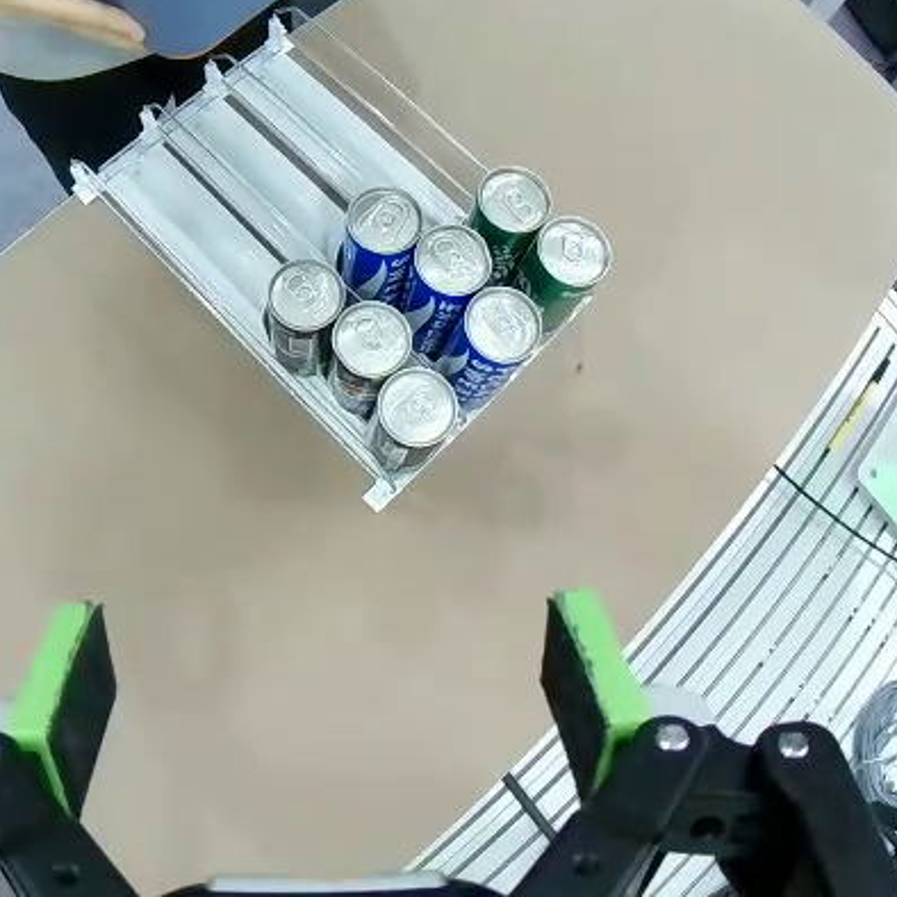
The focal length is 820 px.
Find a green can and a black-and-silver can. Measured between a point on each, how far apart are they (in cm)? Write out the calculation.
Green can: pixel (570, 258), depth ≈ 53.3 cm
Black-and-silver can: pixel (308, 292), depth ≈ 53.9 cm
Difference in the image plane ≈ 17.7 cm
Depth difference = 53.9 - 53.3 = 0.6 cm
Total distance = √(difference in the image plane² + depth difference²) = √(17.7² + 0.6²) = 17.7 cm
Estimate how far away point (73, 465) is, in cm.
62.3
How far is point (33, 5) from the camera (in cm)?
42.0
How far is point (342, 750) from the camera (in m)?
0.57
